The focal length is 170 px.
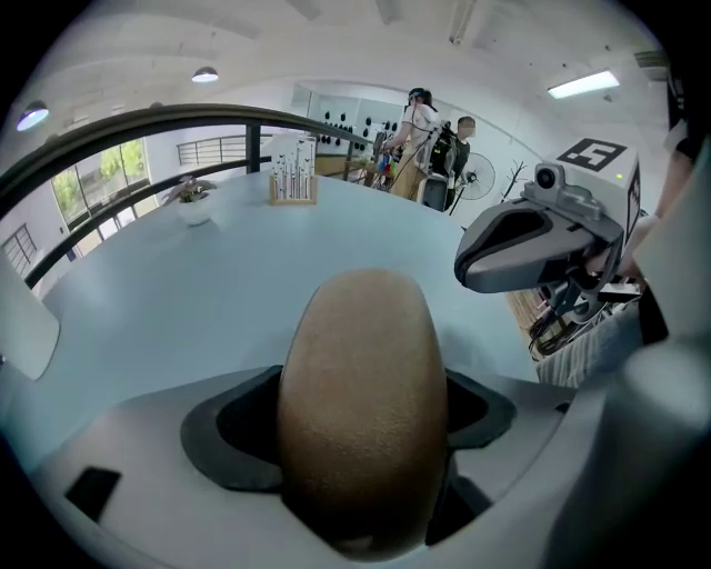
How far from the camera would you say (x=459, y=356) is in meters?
0.156

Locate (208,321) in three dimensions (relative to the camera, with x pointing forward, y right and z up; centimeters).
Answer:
(12.2, -13.5, -3.4)

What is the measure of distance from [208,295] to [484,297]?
0.388m

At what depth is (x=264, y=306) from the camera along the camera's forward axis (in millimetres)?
151

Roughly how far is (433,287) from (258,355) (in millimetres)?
229

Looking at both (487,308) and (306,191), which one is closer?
(487,308)

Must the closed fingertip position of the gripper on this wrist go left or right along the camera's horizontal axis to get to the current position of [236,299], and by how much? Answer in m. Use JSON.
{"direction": "left", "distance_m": 0.128}

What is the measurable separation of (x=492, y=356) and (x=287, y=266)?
10.91 inches

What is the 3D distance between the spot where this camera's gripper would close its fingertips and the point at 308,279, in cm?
11.7

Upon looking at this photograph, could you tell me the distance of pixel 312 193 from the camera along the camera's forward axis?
0.347 metres

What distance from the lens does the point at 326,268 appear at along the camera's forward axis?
0.687 feet

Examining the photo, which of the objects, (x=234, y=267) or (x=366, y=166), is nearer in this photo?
(x=234, y=267)

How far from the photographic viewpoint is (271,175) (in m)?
0.284

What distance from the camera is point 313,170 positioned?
323 mm

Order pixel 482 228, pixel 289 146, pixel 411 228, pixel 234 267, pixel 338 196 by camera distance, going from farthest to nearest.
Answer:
pixel 338 196 → pixel 411 228 → pixel 289 146 → pixel 234 267 → pixel 482 228

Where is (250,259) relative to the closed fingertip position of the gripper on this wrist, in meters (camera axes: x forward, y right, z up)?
(0.081, -0.141, 0.085)

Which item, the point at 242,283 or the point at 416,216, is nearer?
the point at 242,283

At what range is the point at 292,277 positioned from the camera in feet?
0.611

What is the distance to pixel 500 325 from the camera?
205mm

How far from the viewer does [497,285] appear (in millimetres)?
92

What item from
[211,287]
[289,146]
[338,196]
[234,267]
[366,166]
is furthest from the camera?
[366,166]

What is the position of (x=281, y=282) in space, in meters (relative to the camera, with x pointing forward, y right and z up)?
(0.176, -0.082, 0.002)

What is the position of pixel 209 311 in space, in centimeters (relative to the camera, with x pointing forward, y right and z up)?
(12.9, -14.0, -2.6)

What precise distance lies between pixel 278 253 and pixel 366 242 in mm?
142

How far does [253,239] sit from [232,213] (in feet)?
0.381

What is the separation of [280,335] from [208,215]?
0.880 feet
